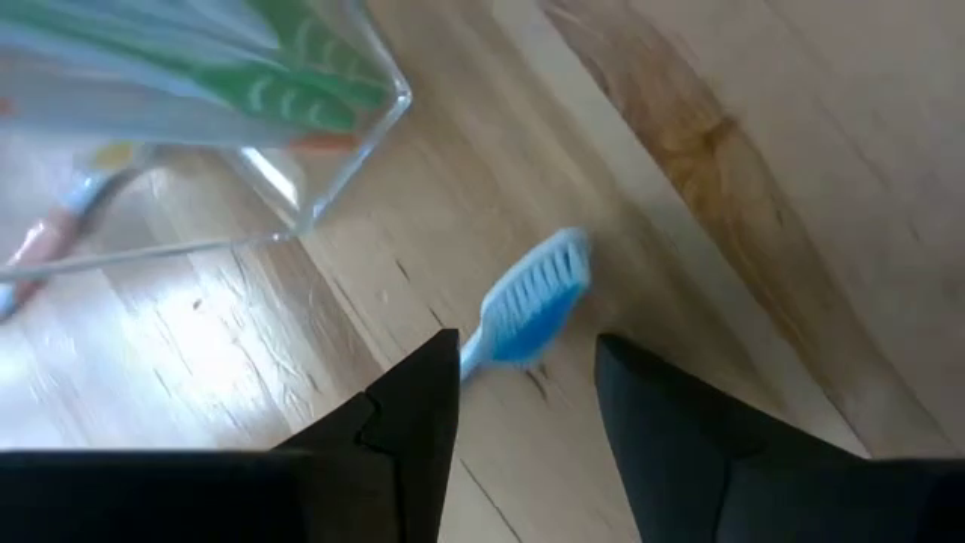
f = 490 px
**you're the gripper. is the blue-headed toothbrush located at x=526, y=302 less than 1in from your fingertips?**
yes

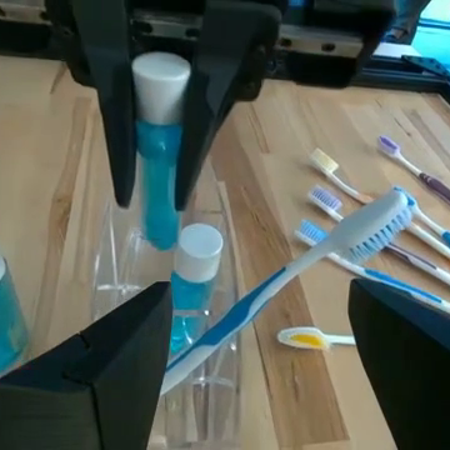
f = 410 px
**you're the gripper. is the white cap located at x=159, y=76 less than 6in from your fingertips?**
yes

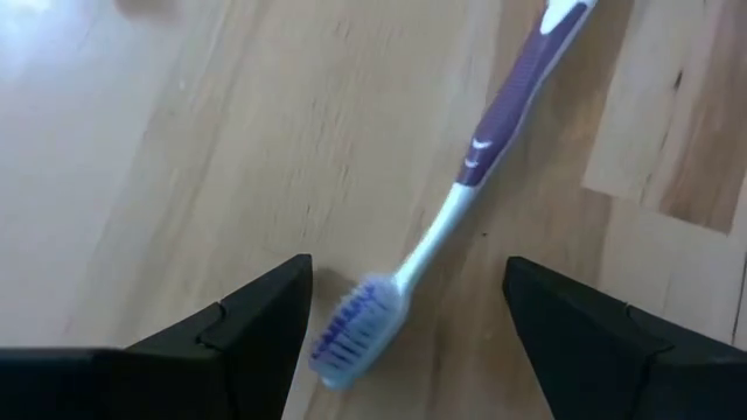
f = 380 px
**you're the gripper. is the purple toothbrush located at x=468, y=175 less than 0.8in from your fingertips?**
no

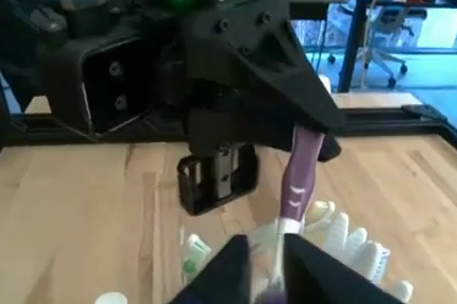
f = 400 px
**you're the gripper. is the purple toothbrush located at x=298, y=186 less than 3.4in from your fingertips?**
yes

